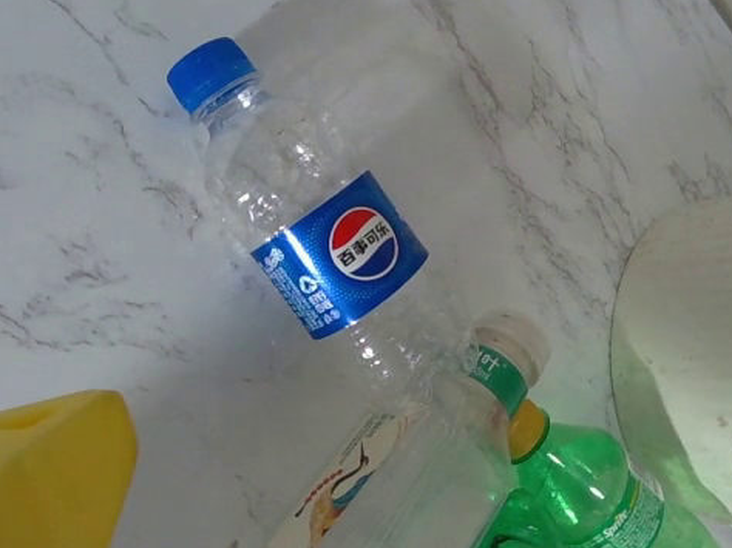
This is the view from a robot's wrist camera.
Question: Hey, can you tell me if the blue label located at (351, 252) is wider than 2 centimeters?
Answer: yes

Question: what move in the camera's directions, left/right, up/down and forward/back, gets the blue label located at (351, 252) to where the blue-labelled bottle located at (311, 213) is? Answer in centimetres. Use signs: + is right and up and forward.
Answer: [-1.4, 1.4, -0.4]

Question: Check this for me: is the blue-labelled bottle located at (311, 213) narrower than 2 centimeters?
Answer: no

